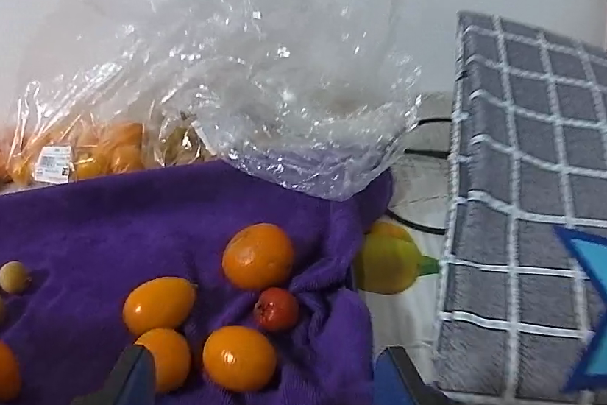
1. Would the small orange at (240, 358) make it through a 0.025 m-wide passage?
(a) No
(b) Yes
a
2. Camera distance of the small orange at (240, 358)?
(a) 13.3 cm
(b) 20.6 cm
b
